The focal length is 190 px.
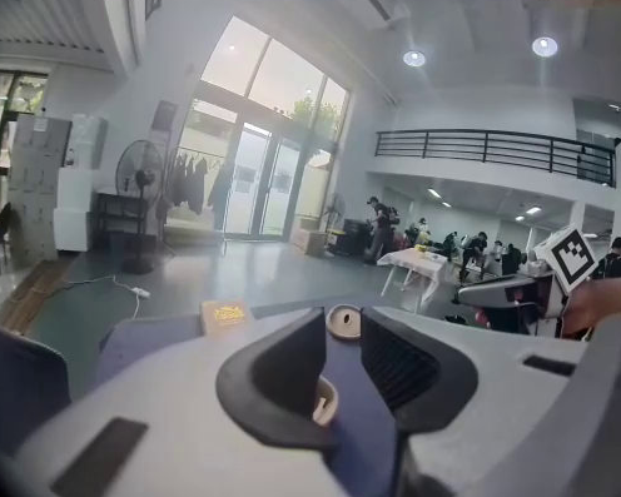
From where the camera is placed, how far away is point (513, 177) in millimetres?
2454

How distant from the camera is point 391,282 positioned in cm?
233.6

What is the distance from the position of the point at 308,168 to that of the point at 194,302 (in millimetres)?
3774

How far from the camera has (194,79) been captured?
2108mm

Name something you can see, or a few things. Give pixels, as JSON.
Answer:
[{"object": "box", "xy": [322, 402]}]

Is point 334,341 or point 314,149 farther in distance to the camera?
point 314,149

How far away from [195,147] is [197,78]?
1.154 meters

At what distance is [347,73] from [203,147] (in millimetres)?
4146

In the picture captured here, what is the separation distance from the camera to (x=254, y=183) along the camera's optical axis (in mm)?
3764

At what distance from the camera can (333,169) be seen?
4.766 m

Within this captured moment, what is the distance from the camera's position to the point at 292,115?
142.58 inches

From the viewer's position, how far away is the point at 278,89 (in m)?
3.183

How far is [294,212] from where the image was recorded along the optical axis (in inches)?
182.32

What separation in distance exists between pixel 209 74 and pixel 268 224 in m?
3.233

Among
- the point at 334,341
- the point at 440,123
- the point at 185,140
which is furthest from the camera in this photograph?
the point at 440,123

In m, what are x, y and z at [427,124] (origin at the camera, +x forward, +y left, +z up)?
(3.814, -3.130, 3.337)

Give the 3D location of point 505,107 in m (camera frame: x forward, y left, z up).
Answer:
(2.226, -4.540, 3.228)

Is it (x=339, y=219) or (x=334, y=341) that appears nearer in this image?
(x=334, y=341)
